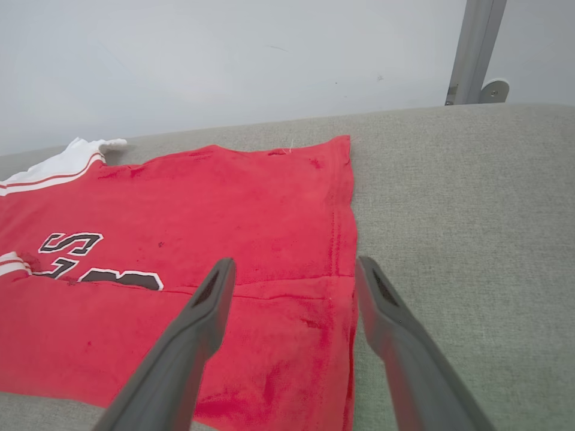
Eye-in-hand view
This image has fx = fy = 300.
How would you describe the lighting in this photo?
Soft and fairly even

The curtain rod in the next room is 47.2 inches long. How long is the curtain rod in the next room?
47.2 inches

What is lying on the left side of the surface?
It is a piece of red fabric that looks like a sports jersey, with dark lettering and white trim.

From the spot at <280, 313>, how far is the letters at <70, 242>?
I get 22.6cm.

How far back from the lens is the spot at <399, 214>?
It's about 25.4cm away.

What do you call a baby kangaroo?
A joey

Looking at this photo, what's the depth of the letters at <70, 242>?
The depth is 28.8cm.

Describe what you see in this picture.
Two dark gripper fingers reach over a red, jersey-like garment with dark, white-edged lettering, laid on a grey surface beside a pale wall.

Depth order question: does the spot at <102, 325> come after the spot at <162, 152> going away from the camera?
no

